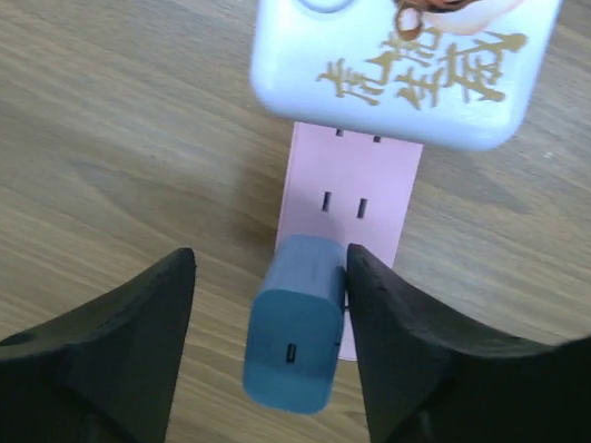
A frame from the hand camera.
If you crop this photo from the bottom edge upward, is the pink power strip located at (355, 190) the last of the two to be cut away, compared with the blue plug located at (294, 335)? Answer in JSON.
=> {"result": "yes"}
Sliding a ruler held flat across the picture from its bottom edge upward, which of the pink power strip located at (355, 190) or the blue plug located at (294, 335) does the ruler reach first? Answer in JSON.
=> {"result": "the blue plug"}
